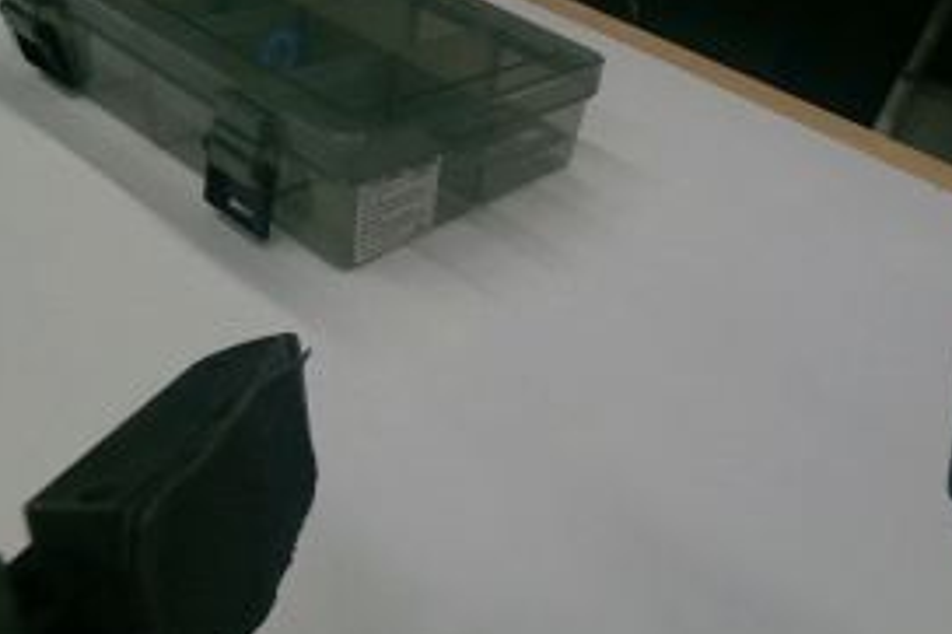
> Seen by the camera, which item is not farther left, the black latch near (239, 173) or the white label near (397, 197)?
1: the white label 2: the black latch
1
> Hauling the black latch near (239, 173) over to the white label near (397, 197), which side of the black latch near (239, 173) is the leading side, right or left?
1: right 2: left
1
